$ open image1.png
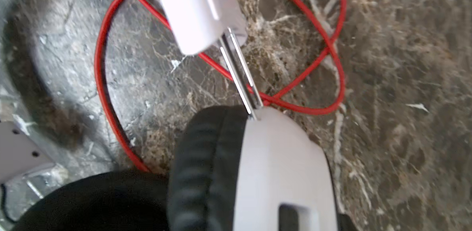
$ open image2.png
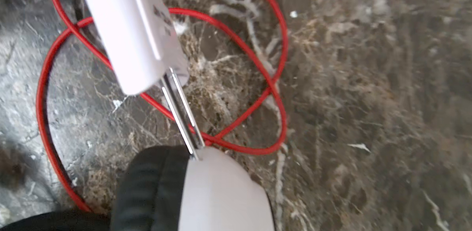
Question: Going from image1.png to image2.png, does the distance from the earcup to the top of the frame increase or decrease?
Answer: Increase.

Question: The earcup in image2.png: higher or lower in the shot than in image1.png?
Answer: Lower.

